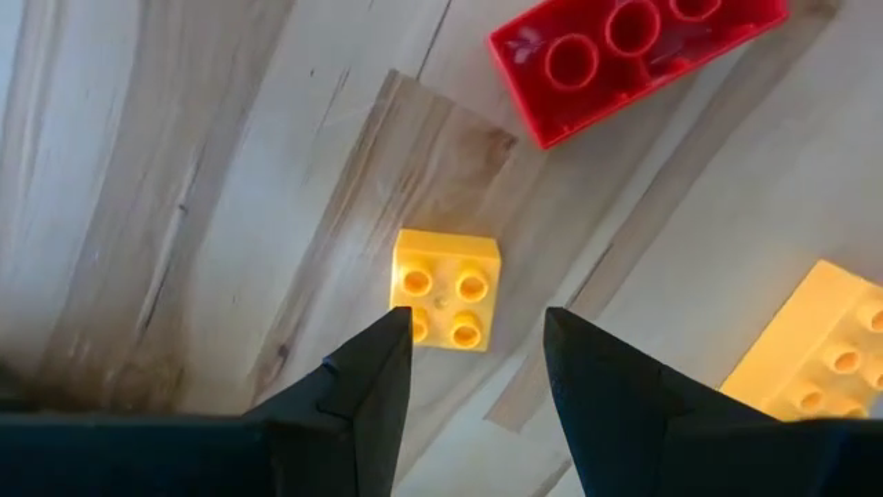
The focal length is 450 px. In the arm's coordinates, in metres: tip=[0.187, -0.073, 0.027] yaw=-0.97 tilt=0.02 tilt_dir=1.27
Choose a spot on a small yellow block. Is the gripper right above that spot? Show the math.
Small yellow block: pixel (444, 289)
Spot straight below the gripper: (480, 288)
Offset right in the picture ≈ -0.011 m
Offset up in the picture ≈ -0.001 m
Picture right, in the arm's axes = (cos(yaw), sin(yaw)) = (cos(-0.97), sin(-0.97)) = (0.565, -0.825)
Picture up, in the arm's axes = (-sin(yaw), cos(yaw)) = (0.825, 0.565)
Move = offset right * picture right + offset up * picture up = -0.011 * (0.565, -0.825) + (-0.001) * (0.825, 0.565) = (-0.007, 0.009) m
New position = tip + move = (0.187, -0.073) + (-0.007, 0.009) = (0.180, -0.064) m
Distance to move = sqrt((-0.007)^2 + 0.009^2) = 0.011 m
Lined up (within 0.02 m)? 0.011 < 0.02, so yes
